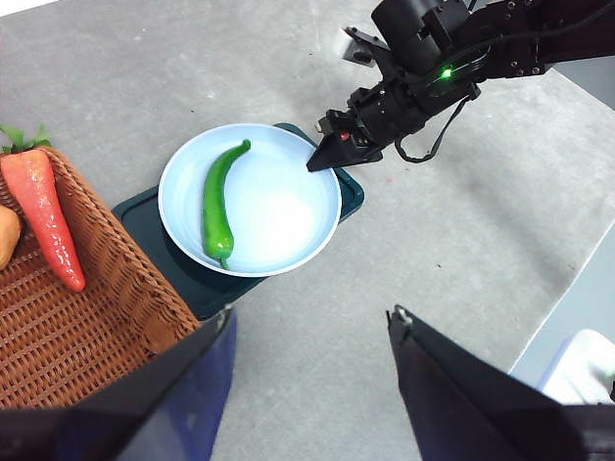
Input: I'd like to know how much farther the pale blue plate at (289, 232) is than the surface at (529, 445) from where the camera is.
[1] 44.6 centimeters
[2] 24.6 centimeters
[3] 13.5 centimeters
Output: [1] 44.6 centimeters
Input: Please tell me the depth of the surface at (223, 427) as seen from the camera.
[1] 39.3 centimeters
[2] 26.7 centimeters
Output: [1] 39.3 centimeters
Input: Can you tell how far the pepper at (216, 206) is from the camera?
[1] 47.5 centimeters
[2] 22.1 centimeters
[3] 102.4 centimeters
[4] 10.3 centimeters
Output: [1] 47.5 centimeters
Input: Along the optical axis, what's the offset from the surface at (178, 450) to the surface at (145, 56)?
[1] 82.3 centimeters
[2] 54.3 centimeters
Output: [2] 54.3 centimeters
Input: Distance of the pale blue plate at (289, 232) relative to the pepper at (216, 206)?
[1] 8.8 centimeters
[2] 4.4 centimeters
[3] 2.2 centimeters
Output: [1] 8.8 centimeters
